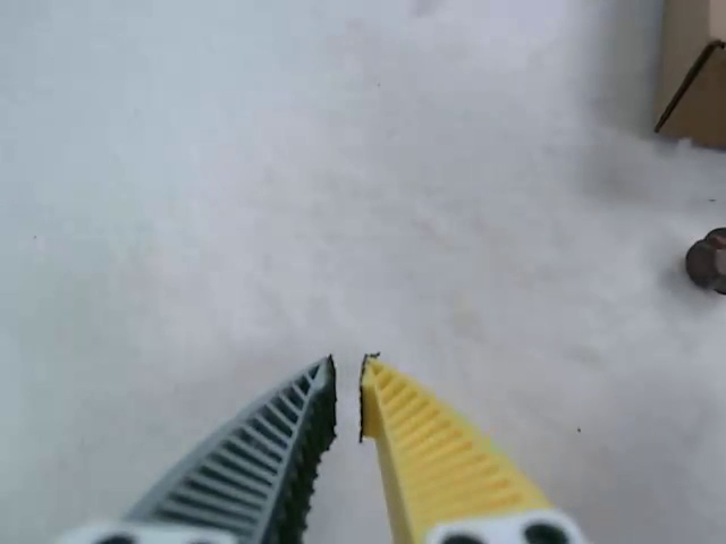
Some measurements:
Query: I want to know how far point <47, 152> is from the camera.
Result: The range from the camera to point <47, 152> is 9.6 inches.
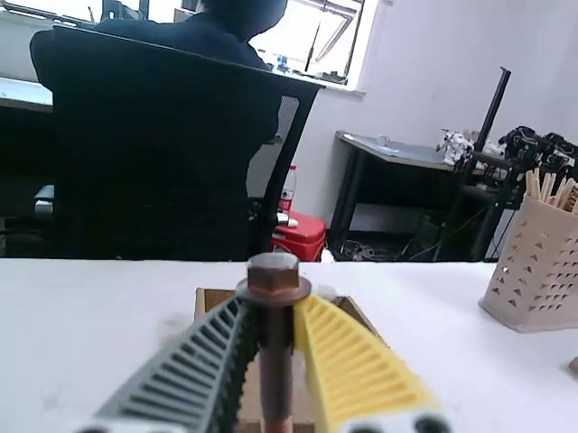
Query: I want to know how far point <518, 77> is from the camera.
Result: The range from the camera to point <518, 77> is 97.2 inches.
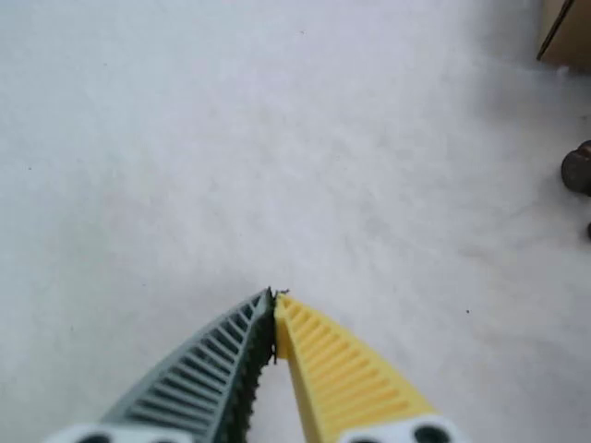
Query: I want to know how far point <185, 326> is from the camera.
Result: The range from the camera to point <185, 326> is 6.5 inches.
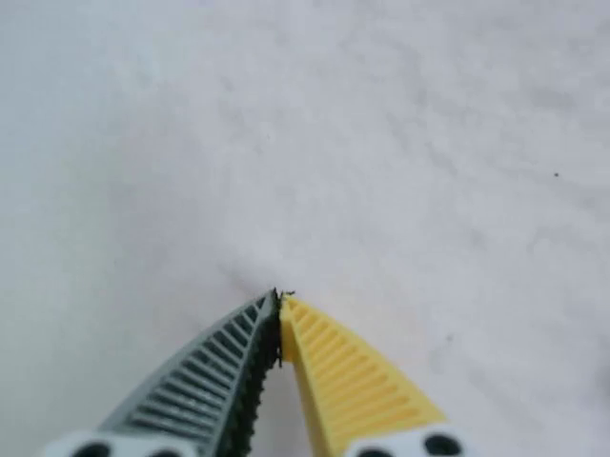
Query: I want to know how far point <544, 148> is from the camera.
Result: The range from the camera to point <544, 148> is 5.3 inches.
